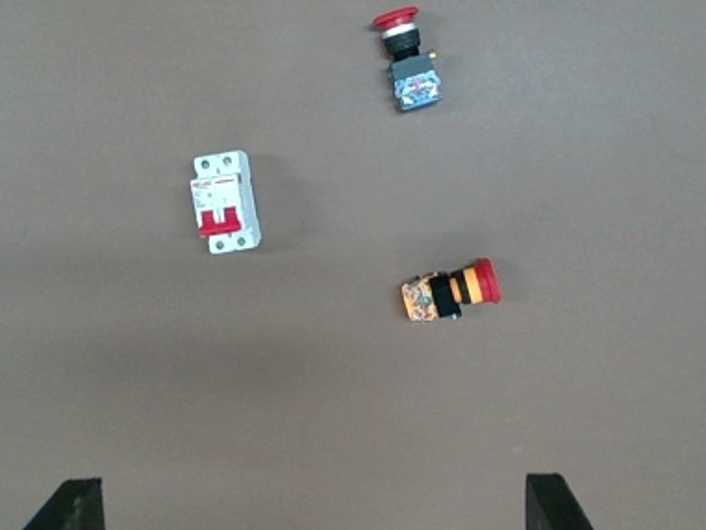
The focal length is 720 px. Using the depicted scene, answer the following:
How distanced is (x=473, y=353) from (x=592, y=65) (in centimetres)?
26.0

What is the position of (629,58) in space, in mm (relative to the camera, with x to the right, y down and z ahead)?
(227, -170, 576)

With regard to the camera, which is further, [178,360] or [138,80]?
[178,360]

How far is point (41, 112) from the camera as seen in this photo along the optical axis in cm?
59.8

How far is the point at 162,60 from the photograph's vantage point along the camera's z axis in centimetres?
58.8

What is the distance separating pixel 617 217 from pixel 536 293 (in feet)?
0.306

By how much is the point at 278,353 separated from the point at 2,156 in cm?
28.8

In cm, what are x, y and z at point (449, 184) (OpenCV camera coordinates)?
(8.1, -6.8, 59.7)

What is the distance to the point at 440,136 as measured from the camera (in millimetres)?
591

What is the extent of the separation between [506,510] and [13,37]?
0.585 metres

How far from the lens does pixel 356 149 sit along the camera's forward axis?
59.5cm

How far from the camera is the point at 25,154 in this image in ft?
1.982

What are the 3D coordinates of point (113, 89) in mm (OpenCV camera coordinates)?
(-199, -146, 593)

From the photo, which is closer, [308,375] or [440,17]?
[440,17]

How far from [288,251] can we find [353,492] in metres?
0.221

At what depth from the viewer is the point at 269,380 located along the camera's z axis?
2.065ft

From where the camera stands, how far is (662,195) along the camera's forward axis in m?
0.593

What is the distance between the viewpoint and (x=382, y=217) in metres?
0.603

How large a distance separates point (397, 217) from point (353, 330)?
4.11 inches

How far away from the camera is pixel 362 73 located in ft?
1.919
